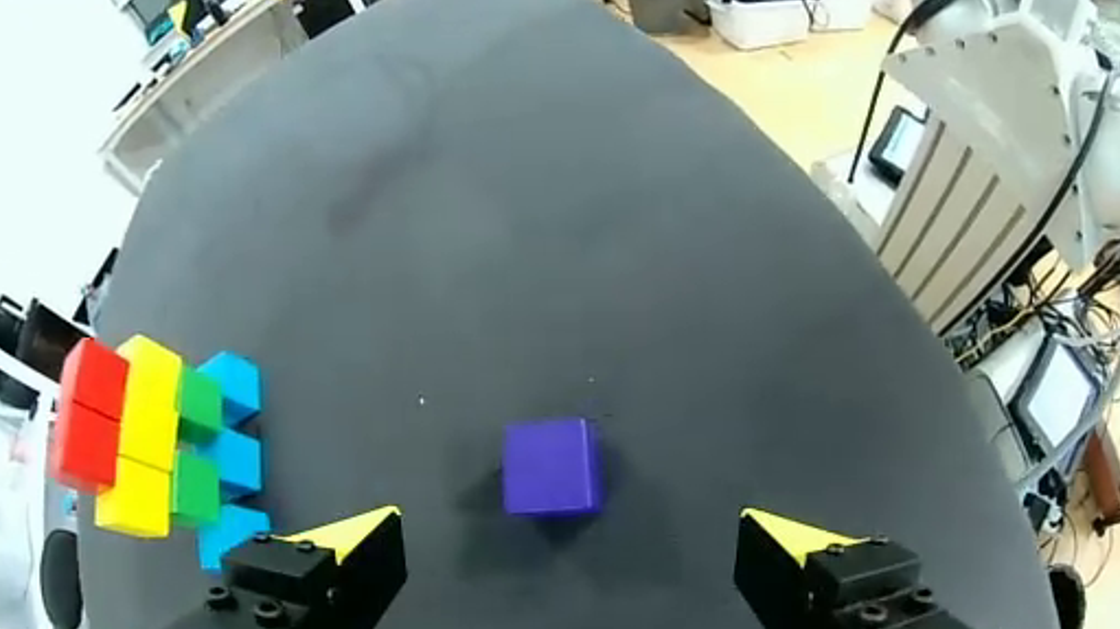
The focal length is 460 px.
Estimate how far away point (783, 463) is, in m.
0.158
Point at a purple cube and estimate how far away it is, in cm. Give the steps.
Position in the image: (549, 456)
Edge pixels: (502, 470), (596, 465)
Size in pixels = √((596 − 502)² + (470 − 465)²) = 94 px
Physical size ≈ 3.2 cm
Distance from the camera = focal length × physical size / size in pixels = 460 × 3.2 / 94 = 15.7 cm
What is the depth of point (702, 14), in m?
1.479
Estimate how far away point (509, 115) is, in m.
0.280
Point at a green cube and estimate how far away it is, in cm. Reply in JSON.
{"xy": [202, 408], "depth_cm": 17.8}
